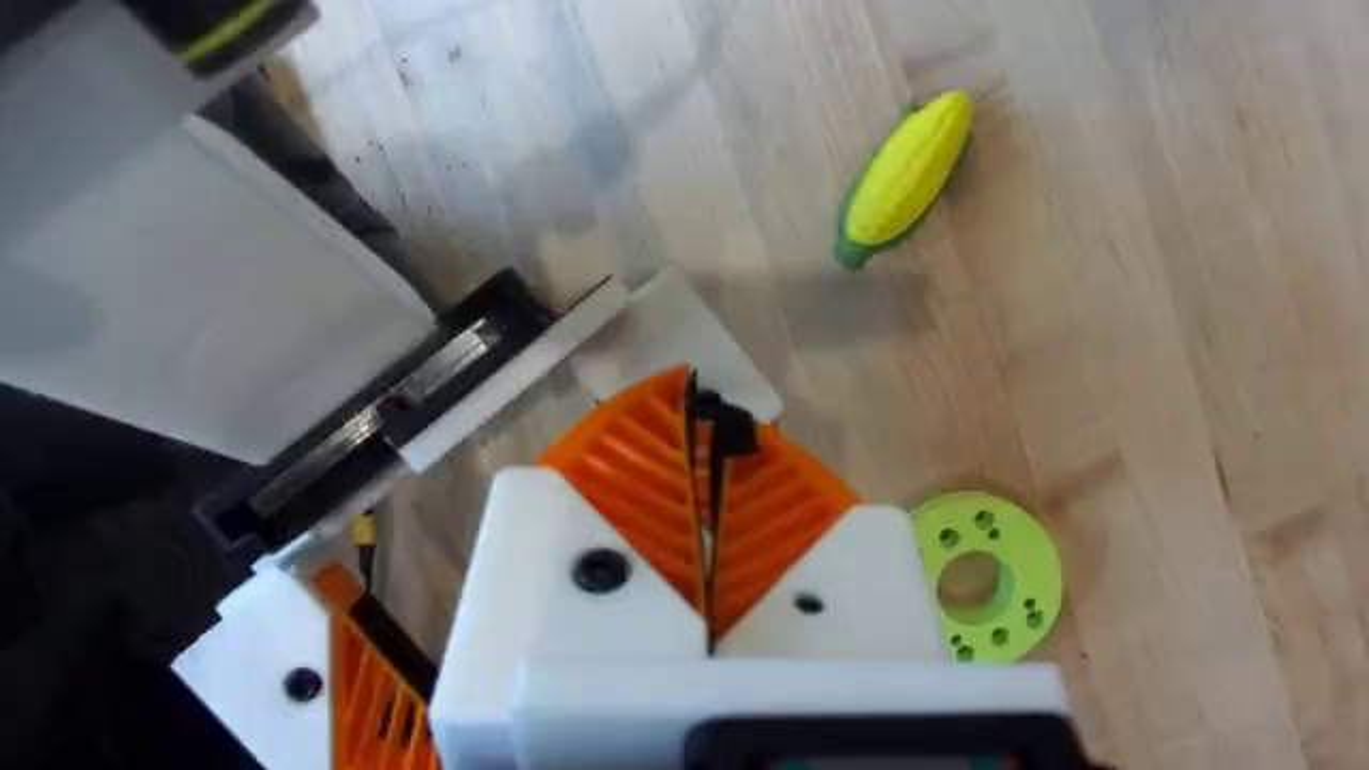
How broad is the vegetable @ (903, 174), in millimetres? Roughly 34 mm.
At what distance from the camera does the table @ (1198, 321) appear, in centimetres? Roughly 38.7 cm.
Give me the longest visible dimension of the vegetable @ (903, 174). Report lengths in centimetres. Roughly 9.4 cm.
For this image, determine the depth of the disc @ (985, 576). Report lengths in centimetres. Roughly 39.8 cm.
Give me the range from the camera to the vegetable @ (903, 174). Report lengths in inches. Roughly 13.7 in.
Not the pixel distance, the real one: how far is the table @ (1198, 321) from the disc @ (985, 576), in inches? Roughly 6.5 in.
